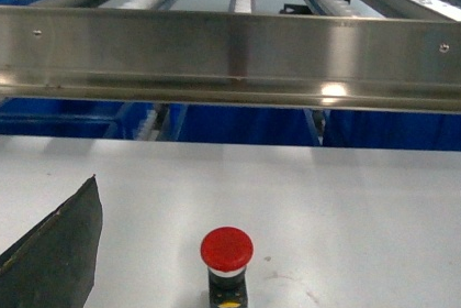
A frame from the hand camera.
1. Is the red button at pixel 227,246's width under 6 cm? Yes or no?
yes
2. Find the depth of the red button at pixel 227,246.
roughly 31.1 cm
